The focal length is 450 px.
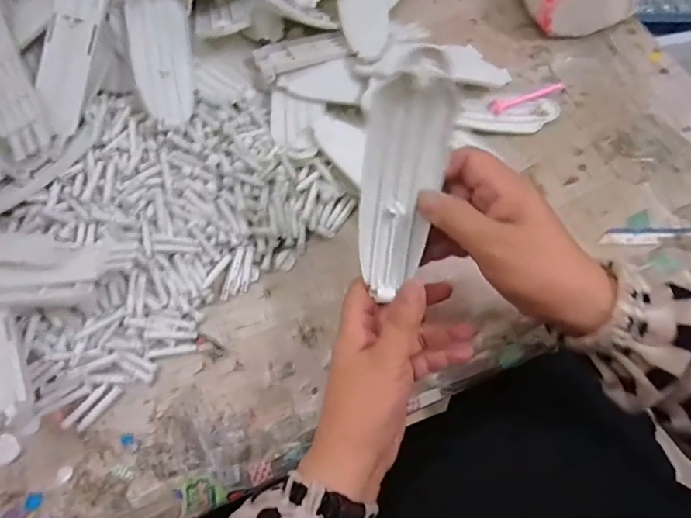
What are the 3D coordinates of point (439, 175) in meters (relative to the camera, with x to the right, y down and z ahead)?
(0.059, -0.053, 0.286)

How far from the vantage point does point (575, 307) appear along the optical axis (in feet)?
0.844

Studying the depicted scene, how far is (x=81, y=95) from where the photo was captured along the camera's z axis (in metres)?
0.402

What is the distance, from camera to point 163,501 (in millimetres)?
321

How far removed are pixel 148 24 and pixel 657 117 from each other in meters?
0.522

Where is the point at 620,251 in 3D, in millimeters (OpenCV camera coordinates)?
(251, -7, 413)

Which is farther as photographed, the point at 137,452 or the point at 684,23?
the point at 684,23

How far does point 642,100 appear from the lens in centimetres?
49.2

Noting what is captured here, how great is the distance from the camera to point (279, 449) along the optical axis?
13.33 inches

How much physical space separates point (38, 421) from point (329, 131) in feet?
1.093

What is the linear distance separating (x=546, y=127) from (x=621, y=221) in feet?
0.387

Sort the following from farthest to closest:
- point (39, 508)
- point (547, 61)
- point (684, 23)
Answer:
1. point (684, 23)
2. point (547, 61)
3. point (39, 508)

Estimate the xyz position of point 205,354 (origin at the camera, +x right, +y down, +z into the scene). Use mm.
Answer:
(-113, 77, 366)

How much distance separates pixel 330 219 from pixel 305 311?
0.086m

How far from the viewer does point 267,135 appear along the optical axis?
0.413 meters

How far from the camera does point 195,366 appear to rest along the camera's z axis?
36.3 centimetres

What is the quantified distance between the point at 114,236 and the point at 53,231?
5.3 centimetres

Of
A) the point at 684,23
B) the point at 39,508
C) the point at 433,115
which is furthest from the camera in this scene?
the point at 684,23

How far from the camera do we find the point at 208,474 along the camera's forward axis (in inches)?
12.97

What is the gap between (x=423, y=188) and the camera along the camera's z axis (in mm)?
289

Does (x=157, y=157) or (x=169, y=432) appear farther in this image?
(x=157, y=157)

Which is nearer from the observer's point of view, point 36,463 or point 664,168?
point 36,463
